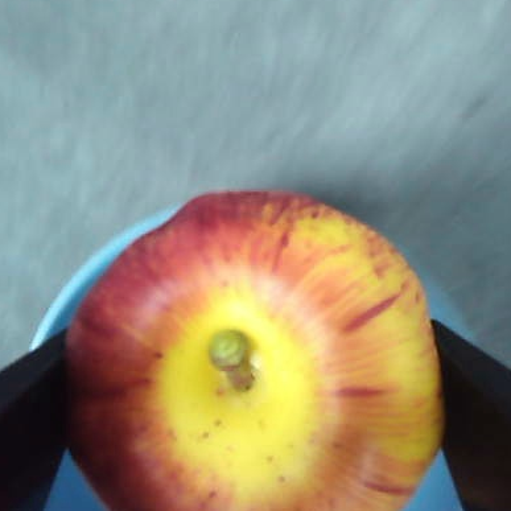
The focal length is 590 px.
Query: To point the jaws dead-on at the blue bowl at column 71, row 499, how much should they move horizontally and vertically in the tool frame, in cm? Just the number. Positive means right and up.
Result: (-4.9, -6.1)
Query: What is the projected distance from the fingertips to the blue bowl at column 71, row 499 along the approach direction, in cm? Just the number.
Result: 1.7
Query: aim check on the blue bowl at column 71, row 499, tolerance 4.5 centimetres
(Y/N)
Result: N.
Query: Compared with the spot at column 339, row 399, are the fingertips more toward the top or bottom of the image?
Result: Top.
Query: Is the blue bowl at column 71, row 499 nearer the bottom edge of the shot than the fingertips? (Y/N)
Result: Y.
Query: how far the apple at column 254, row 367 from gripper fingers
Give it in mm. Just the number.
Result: 29
